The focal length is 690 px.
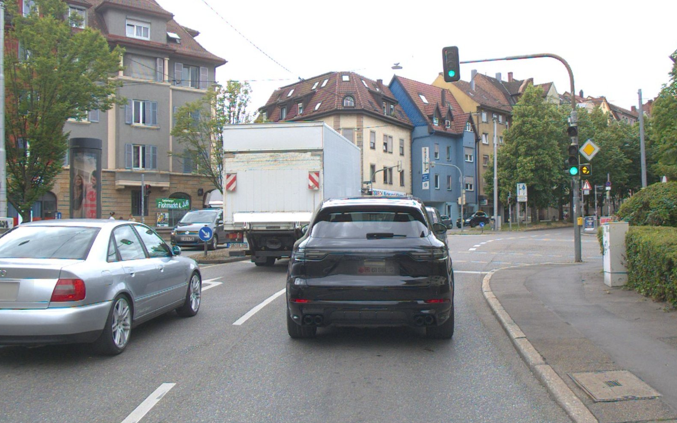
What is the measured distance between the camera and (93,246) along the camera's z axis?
7194 millimetres

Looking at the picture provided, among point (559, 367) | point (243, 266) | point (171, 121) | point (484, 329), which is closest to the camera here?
point (559, 367)

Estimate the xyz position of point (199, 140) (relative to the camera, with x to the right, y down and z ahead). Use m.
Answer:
(-11.34, -5.49, 56.30)

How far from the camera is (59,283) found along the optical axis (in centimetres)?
645

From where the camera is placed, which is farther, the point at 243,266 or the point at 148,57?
the point at 148,57

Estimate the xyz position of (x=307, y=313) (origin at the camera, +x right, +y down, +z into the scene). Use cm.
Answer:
(-33, 105, 747)

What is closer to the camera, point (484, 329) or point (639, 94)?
point (484, 329)

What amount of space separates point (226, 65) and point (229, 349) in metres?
52.0

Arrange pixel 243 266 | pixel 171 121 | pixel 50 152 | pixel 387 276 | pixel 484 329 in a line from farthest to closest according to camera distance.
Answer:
pixel 171 121 > pixel 50 152 > pixel 243 266 > pixel 484 329 > pixel 387 276

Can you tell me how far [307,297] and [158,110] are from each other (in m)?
48.7

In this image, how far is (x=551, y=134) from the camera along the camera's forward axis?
63.2 meters

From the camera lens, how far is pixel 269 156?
16649 millimetres

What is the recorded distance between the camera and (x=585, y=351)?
689cm

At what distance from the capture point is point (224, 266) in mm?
18909

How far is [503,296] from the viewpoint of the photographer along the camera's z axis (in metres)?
11.3

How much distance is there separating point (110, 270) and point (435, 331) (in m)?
3.63

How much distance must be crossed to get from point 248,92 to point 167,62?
8.34m

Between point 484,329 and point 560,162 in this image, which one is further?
point 560,162

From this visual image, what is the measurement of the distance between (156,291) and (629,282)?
7.82 meters

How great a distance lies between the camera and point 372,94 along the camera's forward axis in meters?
72.5

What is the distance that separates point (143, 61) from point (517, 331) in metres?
49.8

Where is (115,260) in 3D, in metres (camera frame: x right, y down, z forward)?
(-2.40, 0.51, 7.48)

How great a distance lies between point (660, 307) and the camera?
30.0 ft
